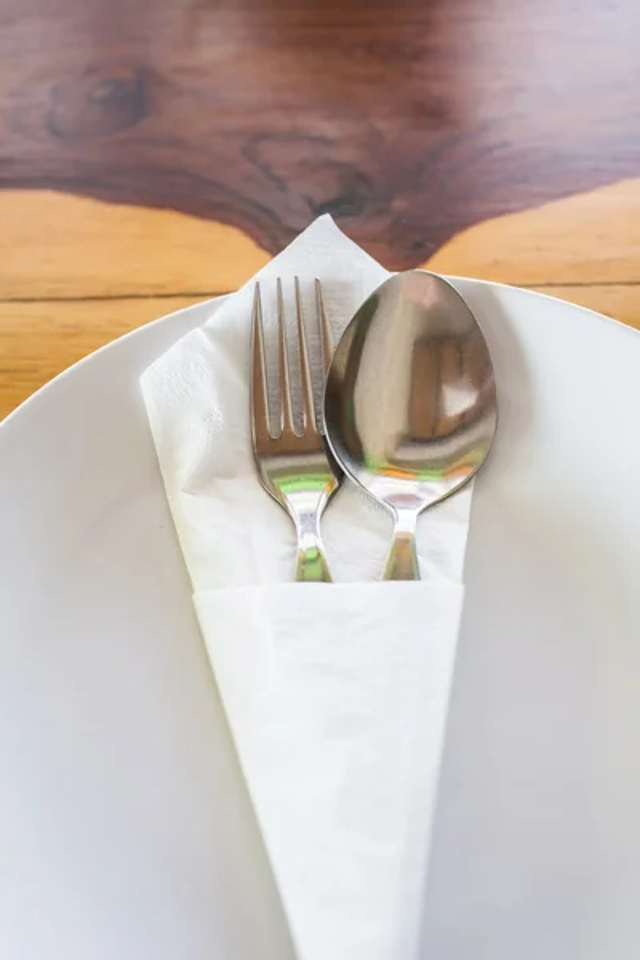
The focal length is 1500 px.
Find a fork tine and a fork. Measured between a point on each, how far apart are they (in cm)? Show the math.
Fork tine: pixel (258, 372), depth ≈ 38.3 cm
Fork: pixel (290, 444), depth ≈ 37.6 cm
Difference in the image plane ≈ 2.0 cm
Depth difference = 38.3 - 37.6 = 0.7 cm
Straight-line distance = √(difference in the image plane² + depth difference²) = √(2.0² + 0.7²) = 2.1 cm
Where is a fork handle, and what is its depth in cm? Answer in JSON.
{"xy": [311, 551], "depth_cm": 35.9}
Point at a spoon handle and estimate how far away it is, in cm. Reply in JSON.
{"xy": [404, 552], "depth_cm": 36.0}
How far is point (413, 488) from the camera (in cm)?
37.2
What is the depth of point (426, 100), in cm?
45.8
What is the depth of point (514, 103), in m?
0.458
